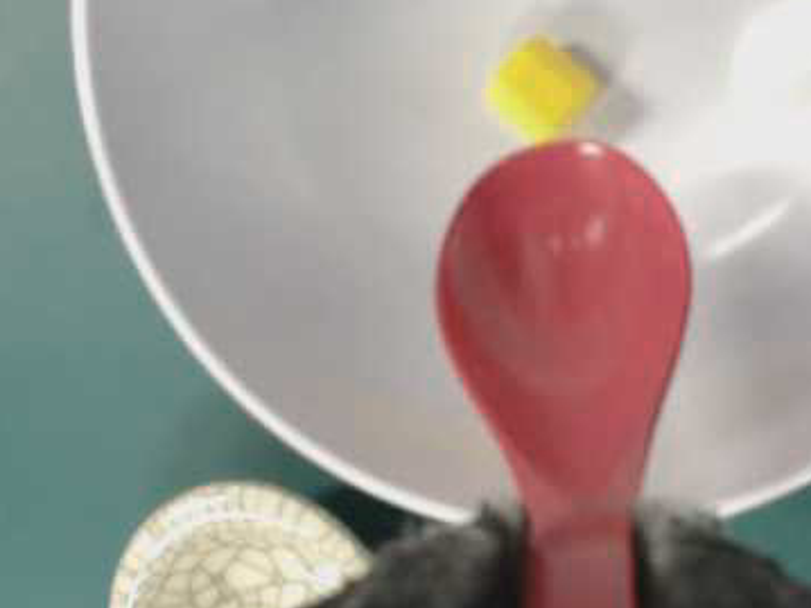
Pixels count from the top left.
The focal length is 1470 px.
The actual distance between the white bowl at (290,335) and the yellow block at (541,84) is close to 56mm.
